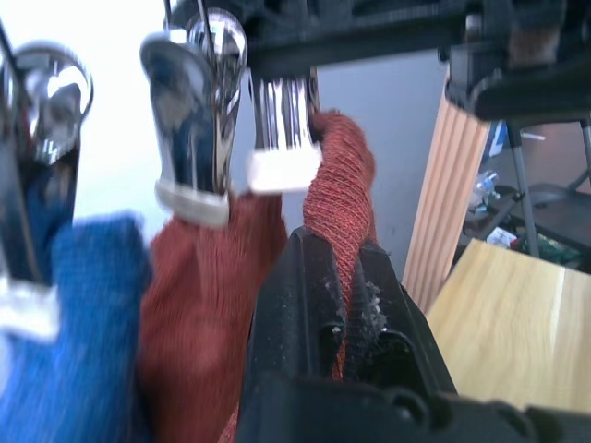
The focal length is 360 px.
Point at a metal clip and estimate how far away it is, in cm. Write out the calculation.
Location: (282, 138)
Opposite edges: (283, 192), (285, 79)
Apparent size = sqrt((285 - 283)^2 + (192 - 79)^2) = 113 px
Physical size ≈ 3.3 cm
Distance from the camera = focal length * physical size / apparent size = 360 * 3.3 / 113 = 10.5 cm
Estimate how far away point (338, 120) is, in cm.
10.7
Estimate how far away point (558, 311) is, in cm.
35.5
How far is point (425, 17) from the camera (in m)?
0.08
